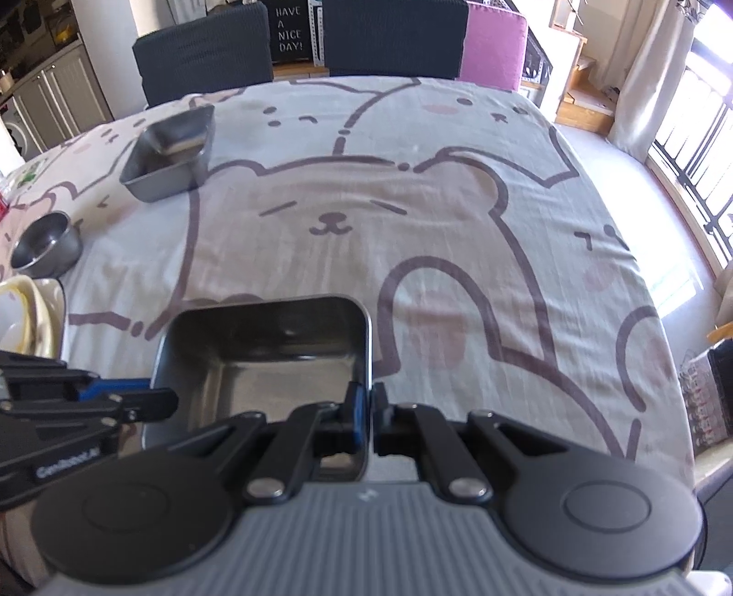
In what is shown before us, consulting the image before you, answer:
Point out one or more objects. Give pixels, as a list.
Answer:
- small round metal bowl (46, 245)

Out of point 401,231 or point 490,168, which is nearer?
point 401,231

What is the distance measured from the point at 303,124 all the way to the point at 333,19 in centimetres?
60.1

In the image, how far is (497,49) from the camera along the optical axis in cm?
125.5

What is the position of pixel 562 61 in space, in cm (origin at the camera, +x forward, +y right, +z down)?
(141.5, 121.6, -154.7)

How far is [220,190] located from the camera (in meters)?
0.316

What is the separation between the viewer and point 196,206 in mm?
305

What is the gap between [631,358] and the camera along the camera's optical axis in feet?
0.733

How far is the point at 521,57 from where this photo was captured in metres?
1.281

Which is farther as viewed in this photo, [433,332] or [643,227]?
[643,227]

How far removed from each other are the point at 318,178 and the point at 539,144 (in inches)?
11.44

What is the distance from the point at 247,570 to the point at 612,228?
1.331 ft

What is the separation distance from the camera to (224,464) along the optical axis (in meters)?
0.062

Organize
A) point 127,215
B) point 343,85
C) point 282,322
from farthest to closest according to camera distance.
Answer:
point 343,85 > point 127,215 > point 282,322

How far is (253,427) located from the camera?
81mm

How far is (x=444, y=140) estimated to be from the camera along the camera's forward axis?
1.171ft

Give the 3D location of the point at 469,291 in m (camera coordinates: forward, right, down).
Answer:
(0.256, 0.080, -0.015)

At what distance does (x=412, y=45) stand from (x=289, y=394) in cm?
92.8
